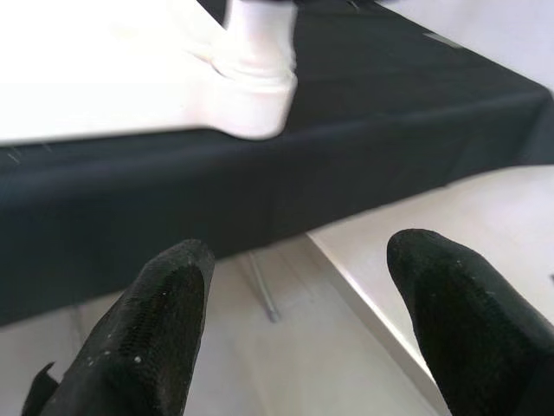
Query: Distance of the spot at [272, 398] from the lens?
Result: 76.1 centimeters
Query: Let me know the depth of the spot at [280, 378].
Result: 78.3 centimeters
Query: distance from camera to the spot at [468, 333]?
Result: 6.8 centimeters
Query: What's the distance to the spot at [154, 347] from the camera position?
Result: 6.2 centimeters
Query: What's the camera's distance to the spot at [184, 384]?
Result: 7.5 centimeters
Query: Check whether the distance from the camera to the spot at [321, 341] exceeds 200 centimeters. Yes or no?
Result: No
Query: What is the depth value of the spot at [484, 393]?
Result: 6.5 centimeters
